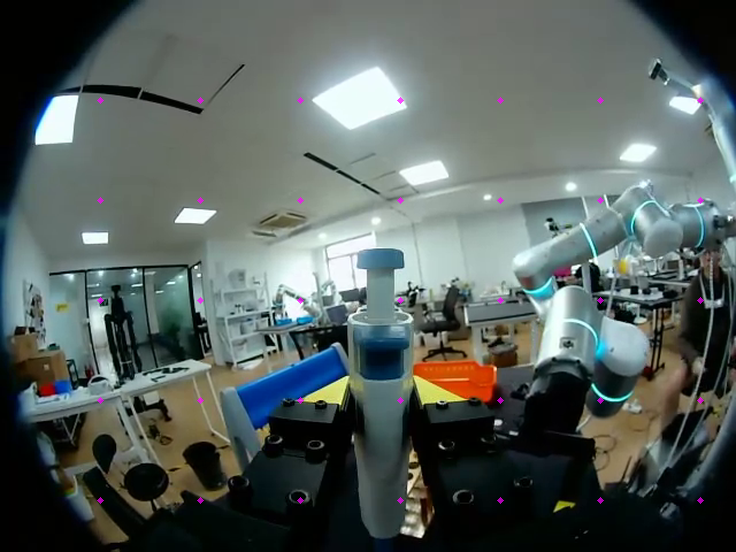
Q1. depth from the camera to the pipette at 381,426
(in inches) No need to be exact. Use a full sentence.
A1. In this image, the depth of the pipette at 381,426 is roughly 3in.

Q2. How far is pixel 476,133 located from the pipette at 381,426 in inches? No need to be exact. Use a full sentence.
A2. The straight-line distance between pixel 476,133 and the pipette at 381,426 is 117in.

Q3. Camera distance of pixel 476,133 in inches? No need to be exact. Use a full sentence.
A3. Seen from the camera, pixel 476,133 lies at a depth of 86in.

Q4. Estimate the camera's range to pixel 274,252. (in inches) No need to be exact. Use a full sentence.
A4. Seen from the camera, pixel 274,252 lies at a depth of 217in.

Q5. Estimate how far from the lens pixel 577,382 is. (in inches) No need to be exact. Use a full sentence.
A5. From the viewpoint of this photo, pixel 577,382 is 7in away.

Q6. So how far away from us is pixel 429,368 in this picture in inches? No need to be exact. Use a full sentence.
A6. The distance between the lens and pixel 429,368 is 33in.

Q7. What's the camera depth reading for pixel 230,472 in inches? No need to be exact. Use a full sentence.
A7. The picture puts pixel 230,472 at a depth of 43in.

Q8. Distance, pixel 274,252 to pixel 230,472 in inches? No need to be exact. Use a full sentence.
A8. The distance from pixel 274,252 to pixel 230,472 is 202in.

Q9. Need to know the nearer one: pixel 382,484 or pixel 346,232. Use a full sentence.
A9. Measured from the camera, the closer of pixel 382,484 and pixel 346,232 is pixel 382,484.

